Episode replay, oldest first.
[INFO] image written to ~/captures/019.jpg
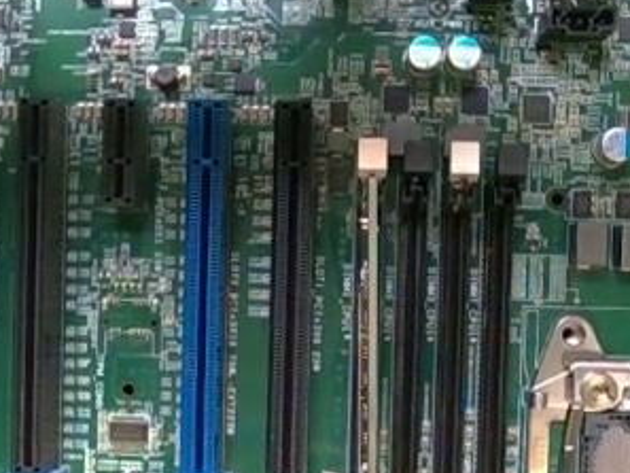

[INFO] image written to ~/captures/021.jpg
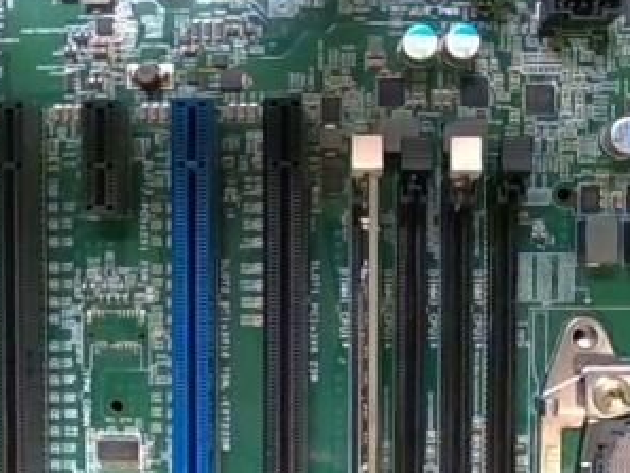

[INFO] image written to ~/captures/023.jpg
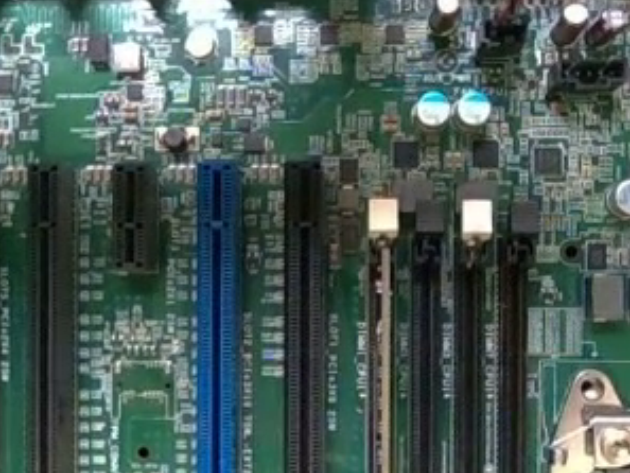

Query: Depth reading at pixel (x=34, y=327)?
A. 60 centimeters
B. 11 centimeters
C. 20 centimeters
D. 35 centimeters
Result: C.
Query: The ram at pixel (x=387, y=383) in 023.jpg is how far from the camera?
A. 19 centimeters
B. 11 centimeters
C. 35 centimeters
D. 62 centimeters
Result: A.
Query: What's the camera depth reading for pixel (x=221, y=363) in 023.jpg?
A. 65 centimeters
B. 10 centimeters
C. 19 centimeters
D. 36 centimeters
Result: C.
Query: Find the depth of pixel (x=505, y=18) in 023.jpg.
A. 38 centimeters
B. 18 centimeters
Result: B.
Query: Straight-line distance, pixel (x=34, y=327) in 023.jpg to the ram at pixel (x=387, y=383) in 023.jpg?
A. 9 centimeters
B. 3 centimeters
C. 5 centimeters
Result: A.
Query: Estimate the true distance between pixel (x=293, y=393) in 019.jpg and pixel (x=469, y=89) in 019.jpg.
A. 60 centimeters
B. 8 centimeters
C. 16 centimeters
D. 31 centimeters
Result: B.
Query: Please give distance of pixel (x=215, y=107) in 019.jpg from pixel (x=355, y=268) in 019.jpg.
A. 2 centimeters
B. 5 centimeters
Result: B.
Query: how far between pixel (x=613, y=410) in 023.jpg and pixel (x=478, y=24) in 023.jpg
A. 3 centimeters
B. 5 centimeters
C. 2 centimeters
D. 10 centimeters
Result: D.
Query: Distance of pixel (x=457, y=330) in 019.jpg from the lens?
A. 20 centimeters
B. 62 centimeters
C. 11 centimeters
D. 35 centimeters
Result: A.
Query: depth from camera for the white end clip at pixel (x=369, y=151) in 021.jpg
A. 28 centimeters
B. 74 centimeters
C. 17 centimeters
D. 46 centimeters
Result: C.
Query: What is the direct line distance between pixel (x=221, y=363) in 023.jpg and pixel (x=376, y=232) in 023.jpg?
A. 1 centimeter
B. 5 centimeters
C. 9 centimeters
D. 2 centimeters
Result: B.
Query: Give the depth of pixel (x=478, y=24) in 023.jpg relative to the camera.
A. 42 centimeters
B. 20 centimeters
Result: B.
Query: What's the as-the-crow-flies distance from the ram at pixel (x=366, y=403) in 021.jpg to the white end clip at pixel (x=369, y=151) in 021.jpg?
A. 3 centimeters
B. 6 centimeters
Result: B.
